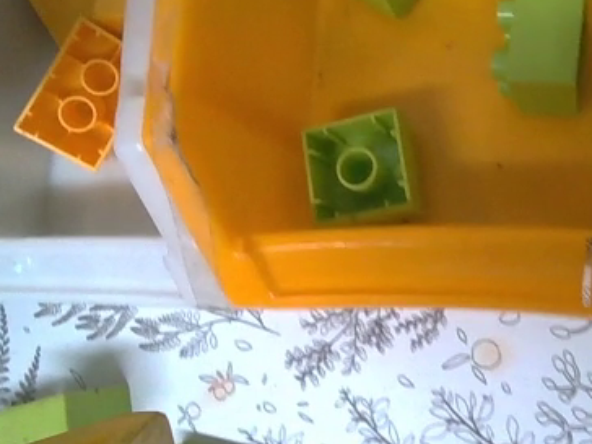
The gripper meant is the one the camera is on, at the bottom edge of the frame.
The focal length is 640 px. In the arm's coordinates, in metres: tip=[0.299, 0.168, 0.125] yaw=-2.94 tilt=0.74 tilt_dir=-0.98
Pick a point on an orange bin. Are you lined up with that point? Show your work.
Orange bin: pixel (413, 267)
Where the gripper would land if it went straight down: (508, 387)
Gap right in the image ~ -0.016 m
Gap up in the image ~ 0.034 m
Image right, in the arm's axes = (cos(yaw), sin(yaw)) = (cos(-2.94), sin(-2.94)) = (-0.980, -0.200)
Image up, in the arm's axes = (-sin(yaw), cos(yaw)) = (0.200, -0.980)
Move = gap right * image right + gap up * image up = -0.016 * (-0.980, -0.200) + 0.034 * (0.200, -0.980) = (0.022, -0.030) m
Target = tip + move = (0.299, 0.168) + (0.022, -0.030) = (0.321, 0.138) m
Distance to move = sqrt(0.022**2 + (-0.030)**2) = 0.037 m
Lined up (within 0.02 m)? 0.037 >= 0.02, so no
